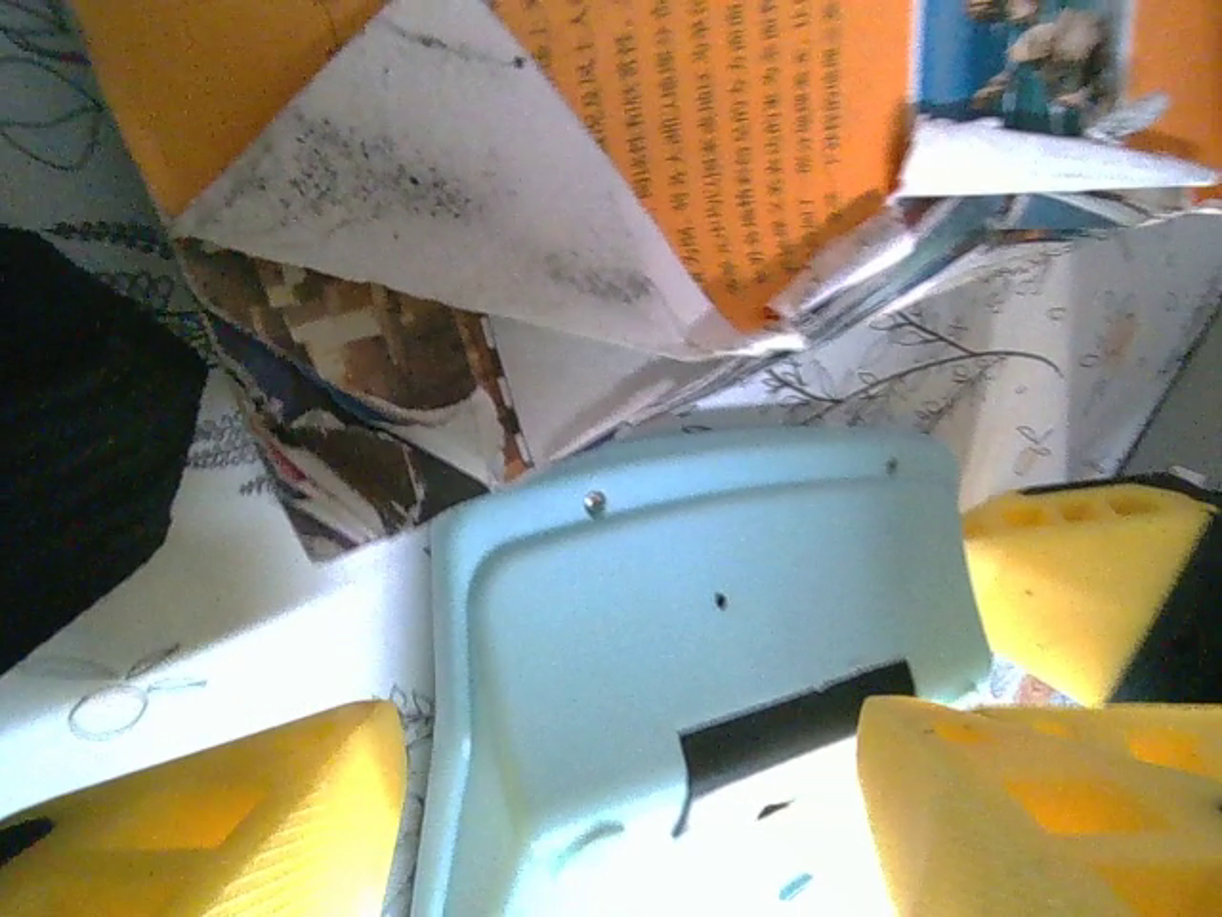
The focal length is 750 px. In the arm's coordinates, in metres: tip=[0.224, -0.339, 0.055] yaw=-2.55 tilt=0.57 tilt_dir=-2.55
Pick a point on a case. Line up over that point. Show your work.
Case: pixel (688, 631)
Going straight down, the gripper lands at: (555, 643)
Error right in the image ≈ 0.022 m
Error up in the image ≈ -0.005 m
Image right, in the arm's axes = (cos(yaw), sin(yaw)) = (cos(-2.55), sin(-2.55)) = (-0.830, -0.558)
Image up, in the arm's axes = (-sin(yaw), cos(yaw)) = (0.558, -0.830)
Move = error right × image right + error up × image up = 0.022 × (-0.830, -0.558) + (-0.005) × (0.558, -0.830) = (-0.021, -0.008) m
Goal = tip + move = (0.224, -0.339) + (-0.021, -0.008) = (0.203, -0.347) m
Length of the move = √((-0.021)² + (-0.008)²) = 0.022 m
Lined up before moving (within 0.02 m)? 0.022 ≥ 0.02, so no
